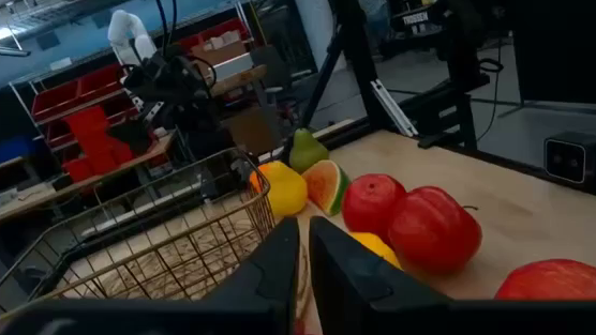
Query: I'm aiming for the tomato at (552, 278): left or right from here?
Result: right
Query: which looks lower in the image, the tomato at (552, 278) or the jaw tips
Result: the tomato at (552, 278)
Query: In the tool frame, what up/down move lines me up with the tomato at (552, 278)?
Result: down 0.076 m
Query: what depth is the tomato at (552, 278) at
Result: 0.209 m
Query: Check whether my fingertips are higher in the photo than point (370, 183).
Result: no
